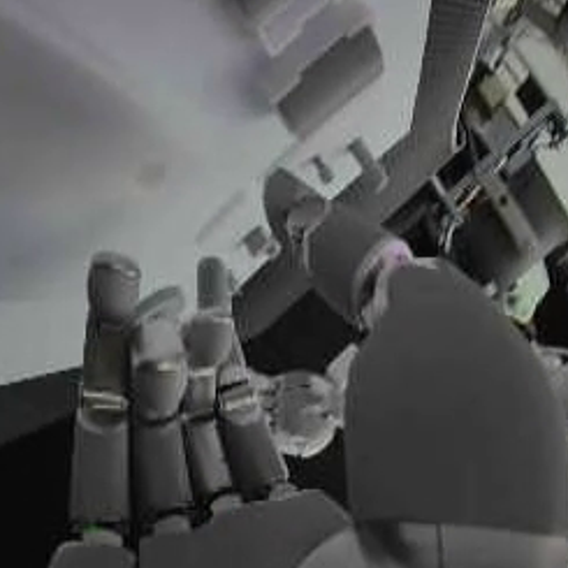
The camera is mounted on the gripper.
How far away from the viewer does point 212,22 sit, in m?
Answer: 0.112 m from the camera.
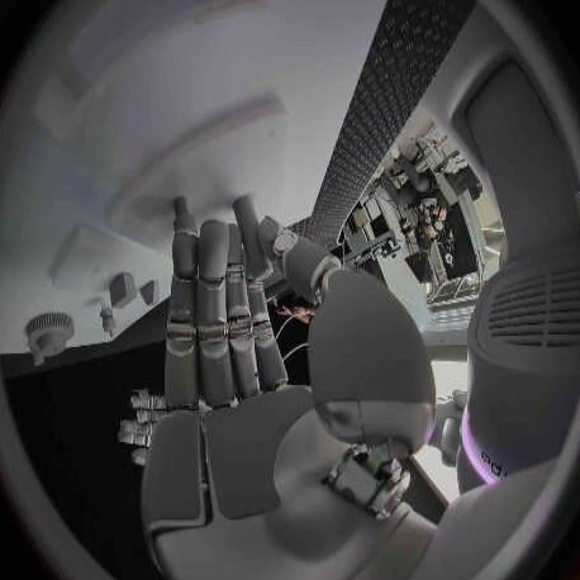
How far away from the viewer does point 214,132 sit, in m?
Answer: 0.065 m from the camera.
